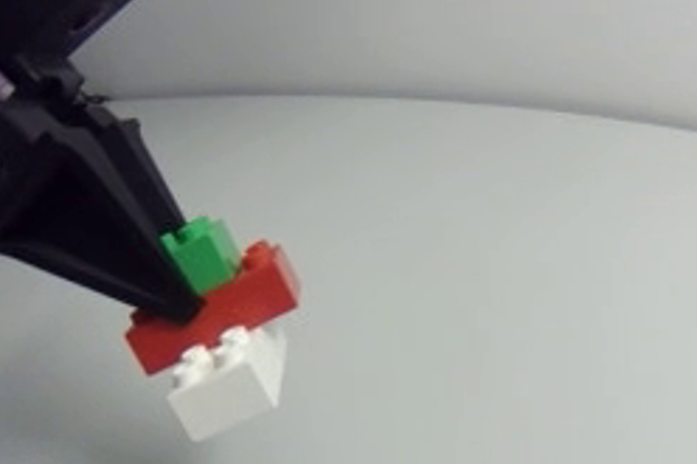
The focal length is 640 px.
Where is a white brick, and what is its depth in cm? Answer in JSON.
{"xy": [229, 383], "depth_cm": 20.4}
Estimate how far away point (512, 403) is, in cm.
35.2
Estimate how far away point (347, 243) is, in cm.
52.5
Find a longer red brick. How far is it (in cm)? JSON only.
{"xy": [217, 305], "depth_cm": 22.5}
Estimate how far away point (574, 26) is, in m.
0.599
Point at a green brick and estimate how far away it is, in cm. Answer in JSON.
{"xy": [203, 251], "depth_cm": 21.9}
